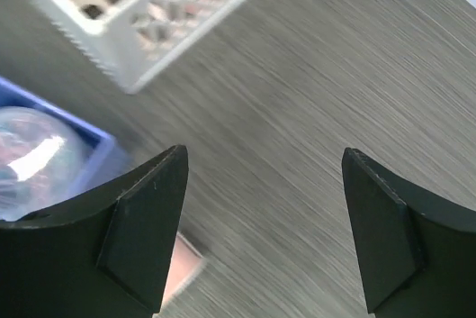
The axial distance from the jaws to the blue bin seen at (x=108, y=160) is 0.020 metres.
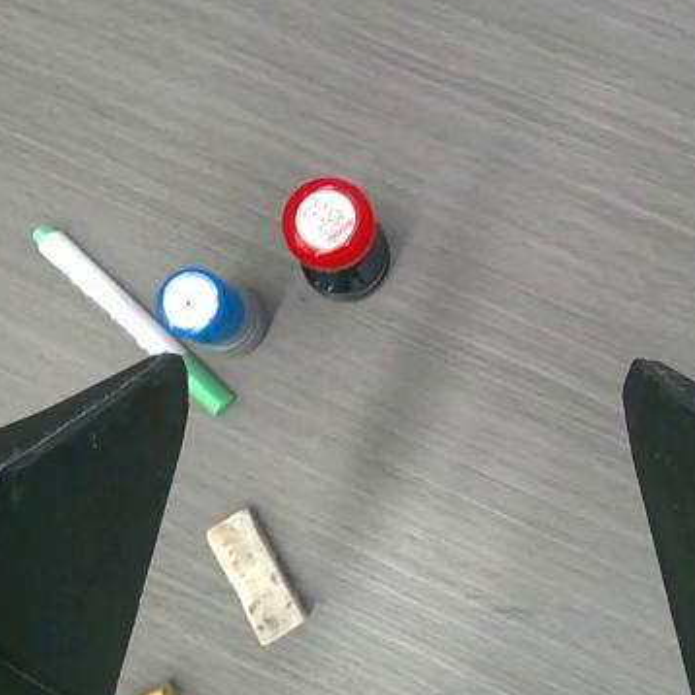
The axial distance from the jaws to the small red-capped bottle seen at (x=332, y=231) is 0.114 metres.
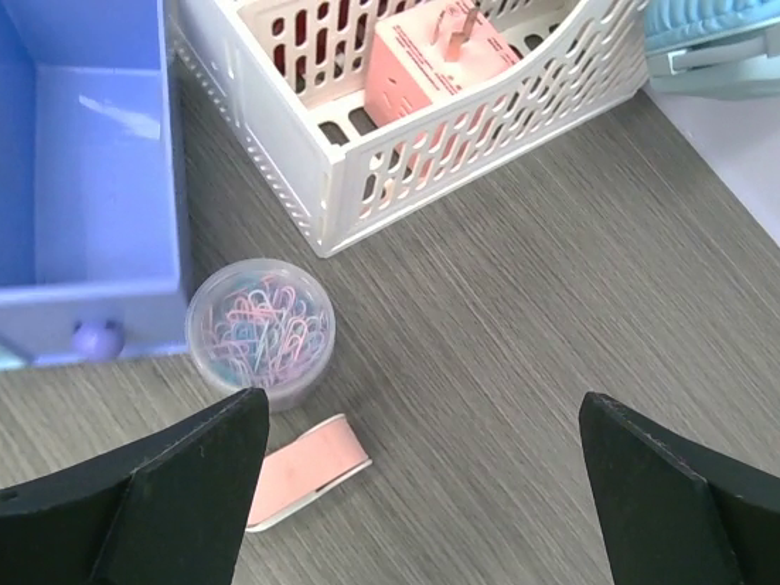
The axial distance from the jaws to the blue bin seen at (x=81, y=211) is 0.143 metres.
